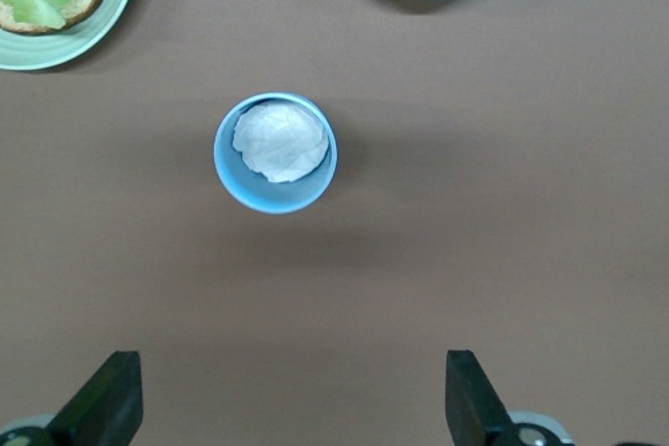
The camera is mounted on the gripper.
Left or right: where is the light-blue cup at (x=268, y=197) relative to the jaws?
left
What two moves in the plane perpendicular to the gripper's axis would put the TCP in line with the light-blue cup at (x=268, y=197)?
left: 3.2 centimetres / up: 2.3 centimetres
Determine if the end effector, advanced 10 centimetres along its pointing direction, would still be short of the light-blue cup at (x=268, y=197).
yes
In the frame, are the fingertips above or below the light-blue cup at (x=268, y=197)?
below
